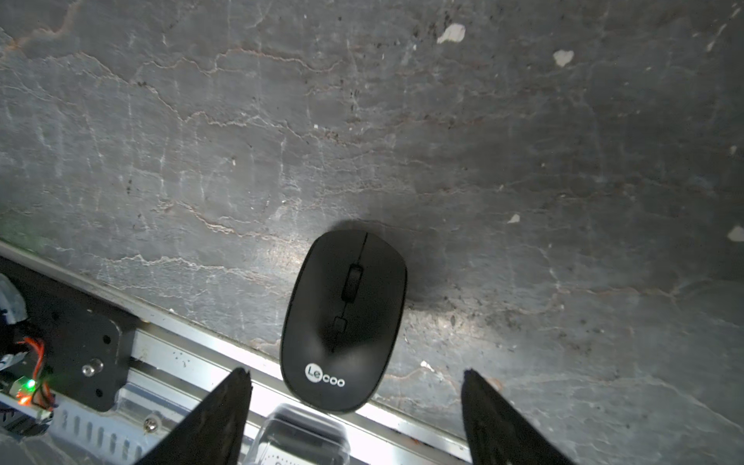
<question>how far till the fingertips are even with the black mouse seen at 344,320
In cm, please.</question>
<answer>3 centimetres</answer>
